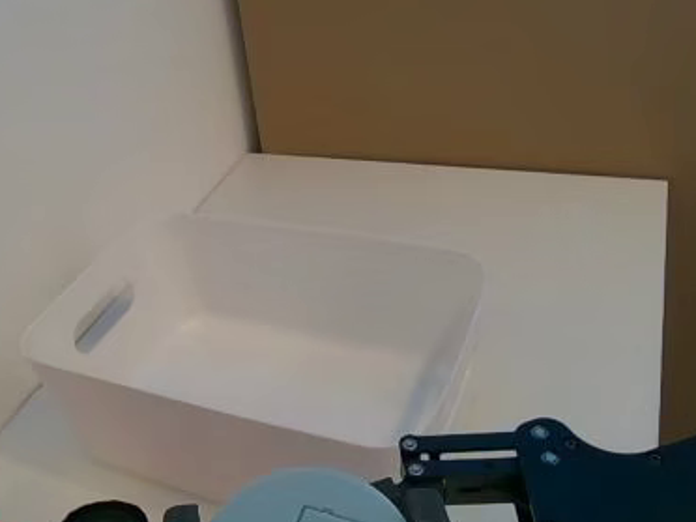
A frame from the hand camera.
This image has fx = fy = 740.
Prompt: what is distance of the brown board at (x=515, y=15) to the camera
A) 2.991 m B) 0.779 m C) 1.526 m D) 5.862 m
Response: B) 0.779 m

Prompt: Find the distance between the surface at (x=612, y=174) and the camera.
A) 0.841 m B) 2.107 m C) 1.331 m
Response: A) 0.841 m

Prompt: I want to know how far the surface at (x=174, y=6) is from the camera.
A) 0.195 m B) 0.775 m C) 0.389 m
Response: B) 0.775 m

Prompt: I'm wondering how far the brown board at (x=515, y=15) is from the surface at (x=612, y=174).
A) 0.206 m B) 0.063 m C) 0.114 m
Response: A) 0.206 m

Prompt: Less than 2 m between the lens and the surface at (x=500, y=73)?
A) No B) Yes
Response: B) Yes

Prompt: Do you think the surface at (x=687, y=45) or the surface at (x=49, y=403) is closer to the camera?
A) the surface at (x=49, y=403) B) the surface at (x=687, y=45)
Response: A) the surface at (x=49, y=403)

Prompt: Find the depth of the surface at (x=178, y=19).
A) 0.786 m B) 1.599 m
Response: A) 0.786 m

